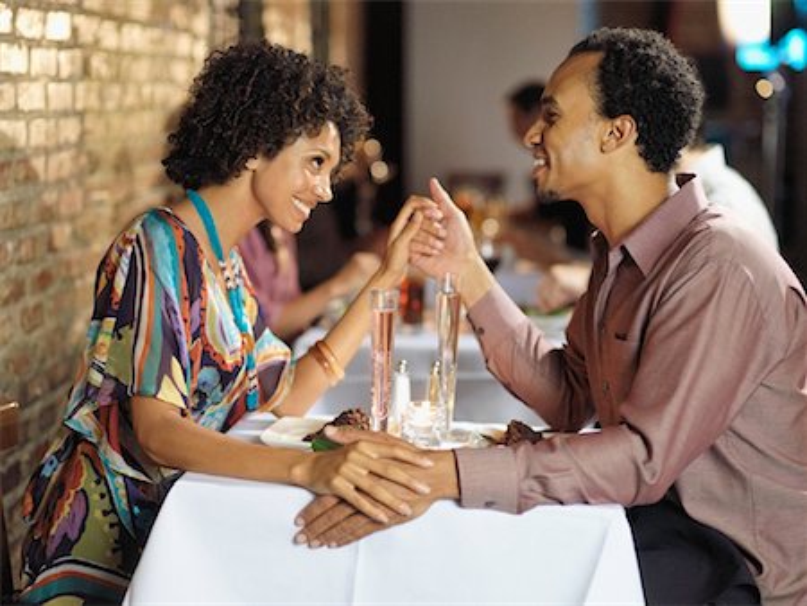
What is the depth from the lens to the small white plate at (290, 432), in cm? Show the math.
Edges: (258, 438), (330, 419)
True size parallel to the image plane ≈ 12.5 cm
Apparent size = √((330 − 258)² + (438 − 419)²) = 74 px
Focal length ≈ 1460 px
Depth = focal length × true size / apparent size = 1460 × 12.5 / 74 = 246.6 cm
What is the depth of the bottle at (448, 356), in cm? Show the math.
Edges: (449, 275), (449, 432)
True size parallel to the image plane ≈ 28.3 cm
Apparent size = 432 − 275 = 157 px
Depth = focal length × true size / apparent size = 1460 × 28.3 / 157 = 263.2 cm
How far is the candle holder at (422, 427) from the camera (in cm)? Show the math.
Edges: (423, 399), (423, 448)
True size parallel to the image plane ≈ 8.1 cm
Apparent size = 448 − 399 = 49 px
Depth = focal length × true size / apparent size = 1460 × 8.1 / 49 = 241.3 cm
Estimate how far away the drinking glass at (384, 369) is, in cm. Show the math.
Edges: (385, 289), (381, 431)
True size parallel to the image plane ≈ 24.2 cm
Apparent size = √((385 − 381)² + (431 − 289)²) = 142 px
Depth = focal length × true size / apparent size = 1460 × 24.2 / 142 = 248.8 cm
